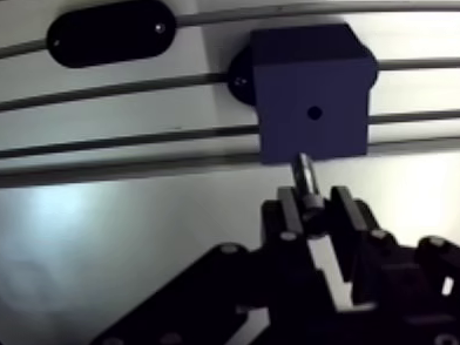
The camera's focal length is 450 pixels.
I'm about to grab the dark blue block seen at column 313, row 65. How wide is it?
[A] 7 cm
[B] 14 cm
A
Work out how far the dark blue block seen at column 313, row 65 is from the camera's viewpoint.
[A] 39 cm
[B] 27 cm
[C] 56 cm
B
